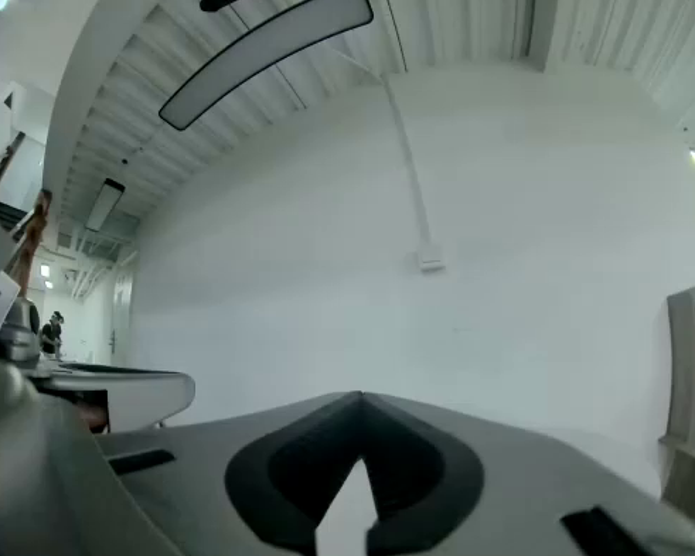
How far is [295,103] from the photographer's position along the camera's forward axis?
47.14 inches

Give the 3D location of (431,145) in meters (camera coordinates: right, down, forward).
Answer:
(0.361, -0.597, 0.819)

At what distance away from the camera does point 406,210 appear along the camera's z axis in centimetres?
81.5

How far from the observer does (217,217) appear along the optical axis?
1.325m

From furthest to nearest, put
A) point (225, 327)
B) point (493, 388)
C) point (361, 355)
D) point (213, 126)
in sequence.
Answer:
point (213, 126) > point (225, 327) > point (361, 355) > point (493, 388)

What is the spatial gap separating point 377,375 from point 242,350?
677 mm

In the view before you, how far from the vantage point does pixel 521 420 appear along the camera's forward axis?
1.581ft

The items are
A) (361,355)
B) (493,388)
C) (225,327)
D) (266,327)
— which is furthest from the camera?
(225,327)

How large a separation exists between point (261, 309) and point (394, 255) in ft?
2.194

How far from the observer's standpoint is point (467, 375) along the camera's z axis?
0.603 m

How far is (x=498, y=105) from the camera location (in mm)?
706

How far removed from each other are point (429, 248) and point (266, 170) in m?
1.092

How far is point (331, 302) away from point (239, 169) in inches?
48.31

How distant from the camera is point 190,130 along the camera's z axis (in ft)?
3.984

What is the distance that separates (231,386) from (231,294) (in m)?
0.481

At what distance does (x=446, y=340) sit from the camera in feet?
2.167

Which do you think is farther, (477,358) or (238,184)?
(238,184)

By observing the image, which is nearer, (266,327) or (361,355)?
(361,355)

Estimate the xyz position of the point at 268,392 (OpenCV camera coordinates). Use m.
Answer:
(-0.364, 0.513, 0.871)

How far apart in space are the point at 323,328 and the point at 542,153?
3.883 feet

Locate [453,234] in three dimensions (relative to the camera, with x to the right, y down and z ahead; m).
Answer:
(0.390, -0.165, 0.722)

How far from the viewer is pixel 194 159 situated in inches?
59.27

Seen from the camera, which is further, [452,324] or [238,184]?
[238,184]
